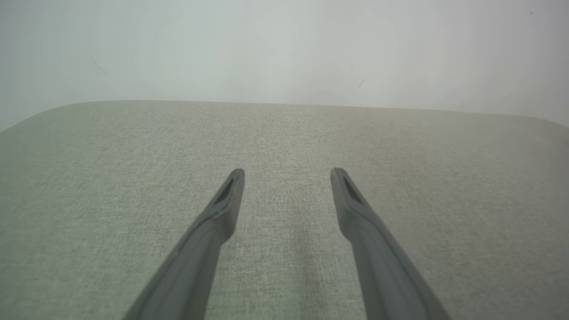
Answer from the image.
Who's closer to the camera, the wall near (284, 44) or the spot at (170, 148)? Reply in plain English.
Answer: The closer one is the spot at (170, 148).
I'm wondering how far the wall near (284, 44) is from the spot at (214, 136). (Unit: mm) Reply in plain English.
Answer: About 329 mm apart.
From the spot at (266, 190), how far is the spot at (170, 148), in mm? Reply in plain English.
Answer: Looks like 120 mm.
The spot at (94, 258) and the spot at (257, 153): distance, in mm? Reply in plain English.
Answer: Straight line: 151 mm.
